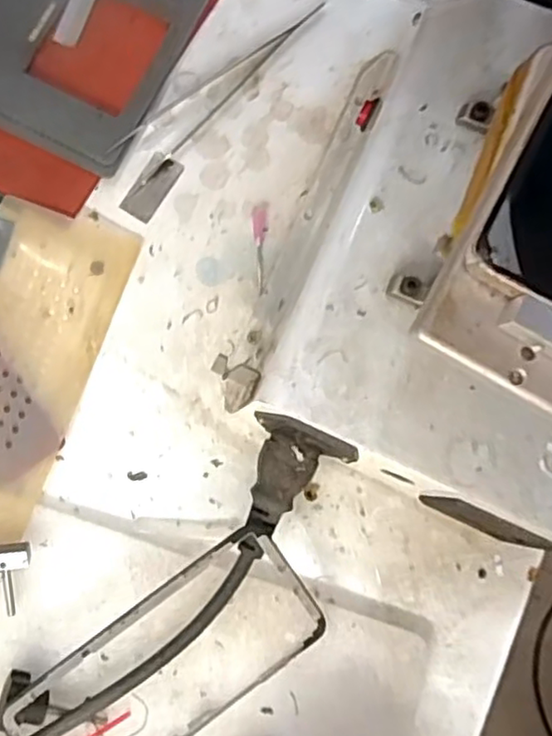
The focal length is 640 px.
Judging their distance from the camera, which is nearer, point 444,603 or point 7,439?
point 7,439

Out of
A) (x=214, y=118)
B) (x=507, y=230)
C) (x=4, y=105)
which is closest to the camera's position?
(x=507, y=230)

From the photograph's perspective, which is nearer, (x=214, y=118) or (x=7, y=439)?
(x=7, y=439)

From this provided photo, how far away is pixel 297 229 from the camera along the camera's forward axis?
352mm

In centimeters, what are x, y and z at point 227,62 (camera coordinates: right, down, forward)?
(-2.9, -17.6, 35.9)

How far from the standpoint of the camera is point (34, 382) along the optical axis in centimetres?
30.7

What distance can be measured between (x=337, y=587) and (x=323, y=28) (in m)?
0.303

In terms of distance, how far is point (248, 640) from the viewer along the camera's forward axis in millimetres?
312

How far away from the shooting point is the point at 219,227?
344 mm

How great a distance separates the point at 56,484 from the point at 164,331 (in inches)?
3.78

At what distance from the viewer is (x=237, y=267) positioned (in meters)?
0.343

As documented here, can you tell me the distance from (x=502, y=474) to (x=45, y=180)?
25.5 centimetres

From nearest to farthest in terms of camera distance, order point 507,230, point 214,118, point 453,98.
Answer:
1. point 507,230
2. point 453,98
3. point 214,118

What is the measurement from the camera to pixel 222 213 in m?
0.346

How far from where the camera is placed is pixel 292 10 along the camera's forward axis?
1.206 ft

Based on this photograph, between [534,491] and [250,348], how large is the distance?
0.457ft

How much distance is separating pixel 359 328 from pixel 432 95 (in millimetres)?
107

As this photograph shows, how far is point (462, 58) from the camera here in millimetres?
290

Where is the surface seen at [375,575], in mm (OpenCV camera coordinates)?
(44, 99, 338)

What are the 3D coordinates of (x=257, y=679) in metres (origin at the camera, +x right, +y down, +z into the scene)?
(-0.012, 0.143, 0.311)

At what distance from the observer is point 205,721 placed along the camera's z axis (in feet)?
0.993

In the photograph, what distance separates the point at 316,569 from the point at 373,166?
192 mm
